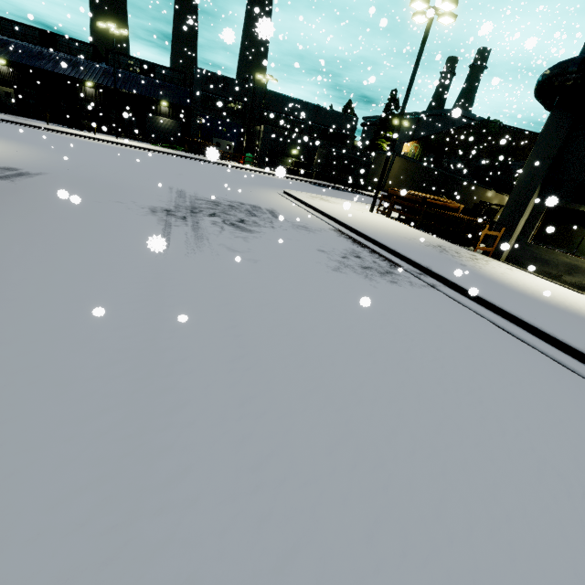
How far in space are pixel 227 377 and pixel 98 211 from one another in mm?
6860

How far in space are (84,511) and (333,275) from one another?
5698 mm

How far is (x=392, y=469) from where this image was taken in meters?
2.51

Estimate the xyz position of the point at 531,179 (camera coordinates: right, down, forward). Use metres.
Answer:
(9.34, -4.41, 11.43)

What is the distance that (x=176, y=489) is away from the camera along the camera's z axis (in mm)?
2021

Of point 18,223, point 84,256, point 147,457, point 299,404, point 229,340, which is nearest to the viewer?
point 147,457

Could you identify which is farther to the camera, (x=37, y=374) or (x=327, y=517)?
(x=37, y=374)

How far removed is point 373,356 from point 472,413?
128 cm

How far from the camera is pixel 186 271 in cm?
528

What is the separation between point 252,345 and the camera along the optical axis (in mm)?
3705

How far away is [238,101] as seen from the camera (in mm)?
40719

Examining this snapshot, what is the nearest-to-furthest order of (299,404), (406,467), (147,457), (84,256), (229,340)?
(147,457)
(406,467)
(299,404)
(229,340)
(84,256)

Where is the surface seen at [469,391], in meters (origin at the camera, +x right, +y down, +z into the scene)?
(2.28, 1.28, 3.77)

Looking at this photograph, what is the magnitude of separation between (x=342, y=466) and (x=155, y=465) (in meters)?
1.45

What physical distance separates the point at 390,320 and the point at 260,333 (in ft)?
8.14

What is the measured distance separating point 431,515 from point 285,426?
1303 millimetres

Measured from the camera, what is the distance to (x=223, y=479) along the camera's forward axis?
2148 millimetres

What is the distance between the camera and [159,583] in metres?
1.59

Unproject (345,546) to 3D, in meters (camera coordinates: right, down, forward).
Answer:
(0.35, 1.67, 1.92)

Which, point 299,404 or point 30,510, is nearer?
point 30,510

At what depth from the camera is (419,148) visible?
39.9 meters

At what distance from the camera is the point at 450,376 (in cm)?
398
